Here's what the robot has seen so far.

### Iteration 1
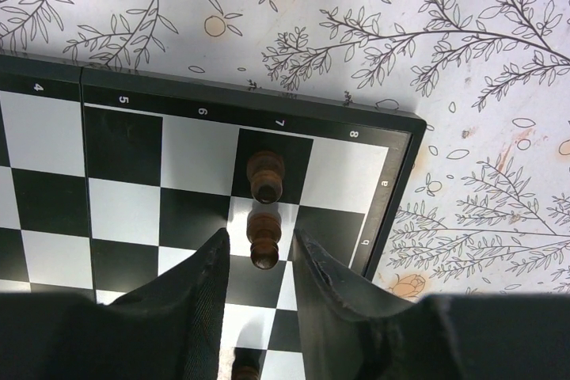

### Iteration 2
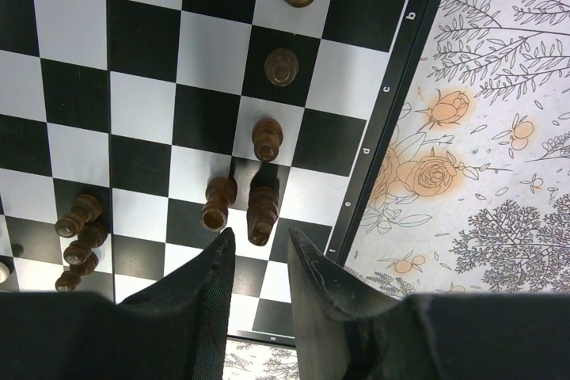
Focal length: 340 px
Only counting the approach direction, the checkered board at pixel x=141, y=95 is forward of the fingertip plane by 0.061 m.
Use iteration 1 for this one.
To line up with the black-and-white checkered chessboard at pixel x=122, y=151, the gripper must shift left.
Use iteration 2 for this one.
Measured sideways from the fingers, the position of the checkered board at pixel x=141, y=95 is 0.058 m to the left.
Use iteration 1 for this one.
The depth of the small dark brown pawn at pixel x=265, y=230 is 0.150 m.
